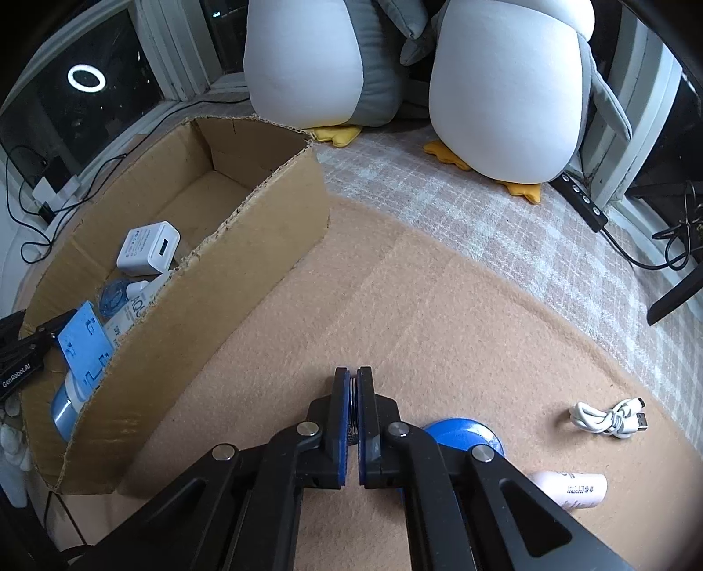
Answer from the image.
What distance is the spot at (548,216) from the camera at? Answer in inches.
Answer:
About 6.5 in from the camera.
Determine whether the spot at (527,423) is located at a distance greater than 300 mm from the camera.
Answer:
nope
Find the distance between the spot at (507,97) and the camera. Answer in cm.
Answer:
Approximately 10.8 cm.
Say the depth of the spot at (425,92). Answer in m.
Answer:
It's roughly 0.215 m from the lens.
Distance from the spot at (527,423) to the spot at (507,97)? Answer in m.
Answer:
Roughly 0.187 m.
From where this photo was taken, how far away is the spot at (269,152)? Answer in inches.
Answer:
Roughly 5.6 in.
